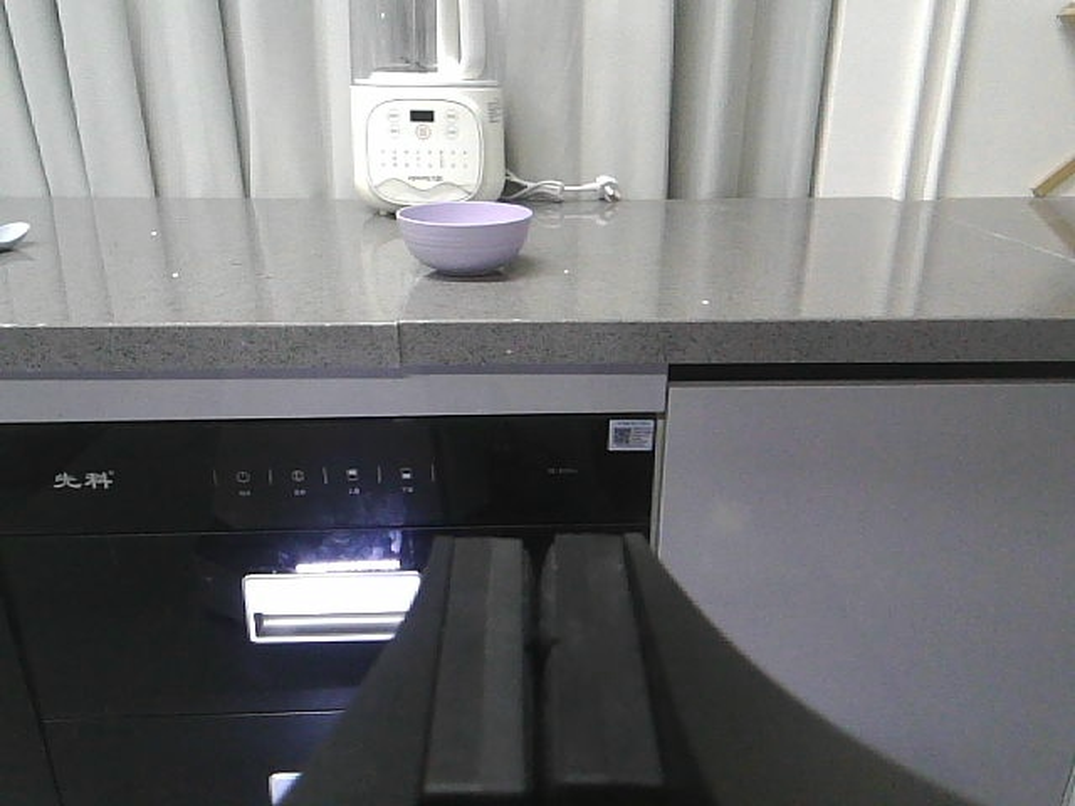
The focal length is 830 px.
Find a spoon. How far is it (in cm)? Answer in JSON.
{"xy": [12, 234], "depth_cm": 95.9}
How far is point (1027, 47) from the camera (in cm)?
123.6
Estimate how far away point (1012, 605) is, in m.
0.82
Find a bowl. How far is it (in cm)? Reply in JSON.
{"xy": [457, 235], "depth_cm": 76.5}
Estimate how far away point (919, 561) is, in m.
0.79
